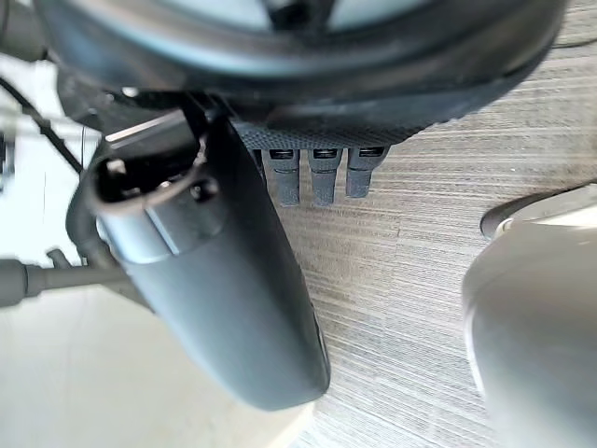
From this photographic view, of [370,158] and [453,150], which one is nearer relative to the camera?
[370,158]

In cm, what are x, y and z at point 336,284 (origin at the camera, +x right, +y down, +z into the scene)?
(8.4, 14.1, 69.6)

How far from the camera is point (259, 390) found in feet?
0.264

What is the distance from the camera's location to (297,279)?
0.078 meters

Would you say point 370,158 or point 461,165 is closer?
point 370,158

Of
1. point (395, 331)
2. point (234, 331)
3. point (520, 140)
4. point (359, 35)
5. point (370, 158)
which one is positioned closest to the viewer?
point (359, 35)

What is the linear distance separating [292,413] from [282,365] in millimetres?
680

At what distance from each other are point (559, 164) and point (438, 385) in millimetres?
470

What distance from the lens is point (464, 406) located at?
1.821 feet

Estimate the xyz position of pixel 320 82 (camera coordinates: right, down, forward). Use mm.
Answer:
(3, -25, 48)

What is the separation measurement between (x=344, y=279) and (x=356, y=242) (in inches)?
3.84

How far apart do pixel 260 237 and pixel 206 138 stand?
0.078 feet

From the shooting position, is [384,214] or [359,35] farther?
[384,214]

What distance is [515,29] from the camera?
4.7 cm

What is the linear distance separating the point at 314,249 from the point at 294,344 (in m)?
0.648

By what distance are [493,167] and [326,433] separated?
0.727 m

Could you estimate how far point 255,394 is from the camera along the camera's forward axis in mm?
81

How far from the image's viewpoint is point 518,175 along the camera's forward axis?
49.7cm

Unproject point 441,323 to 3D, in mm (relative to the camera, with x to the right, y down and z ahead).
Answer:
(286, 197, 574)

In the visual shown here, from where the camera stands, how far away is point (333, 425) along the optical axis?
2.314 ft

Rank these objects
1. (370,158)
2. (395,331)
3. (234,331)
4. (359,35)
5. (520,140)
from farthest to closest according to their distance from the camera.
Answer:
(395,331), (520,140), (370,158), (234,331), (359,35)

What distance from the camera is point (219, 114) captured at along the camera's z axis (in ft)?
0.198

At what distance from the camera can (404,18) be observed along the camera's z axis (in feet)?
0.137
